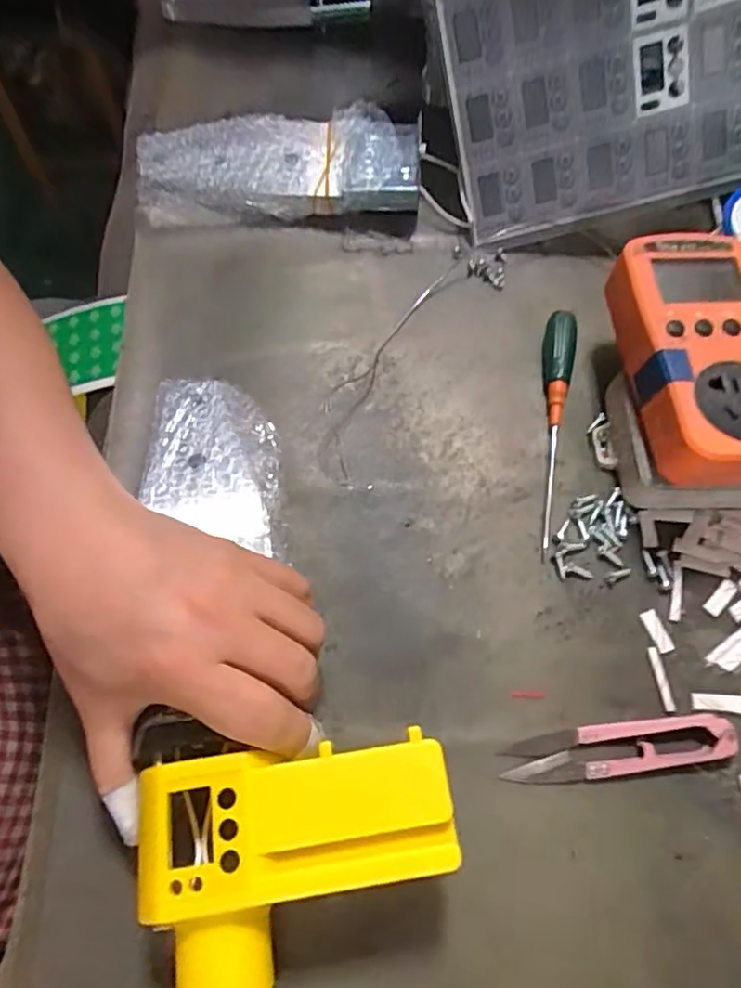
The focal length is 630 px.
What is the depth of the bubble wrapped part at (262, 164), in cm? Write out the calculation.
Edges: (137, 182), (419, 157)
True size parallel to the image plane: about 17.9 cm
Apparent size = sqrt((419 - 137)^2 + (182 - 157)^2) = 283 px
Distance = focal length * true size / apparent size = 630 * 17.9 / 283 = 39.8 cm
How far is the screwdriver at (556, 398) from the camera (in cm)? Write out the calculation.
Edges: (567, 310), (541, 557)
True size parallel to the image plane: about 13.3 cm
Apparent size = sqrt((567 - 541)^2 + (557 - 310)^2) = 248 px
Distance = focal length * true size / apparent size = 630 * 13.3 / 248 = 33.8 cm
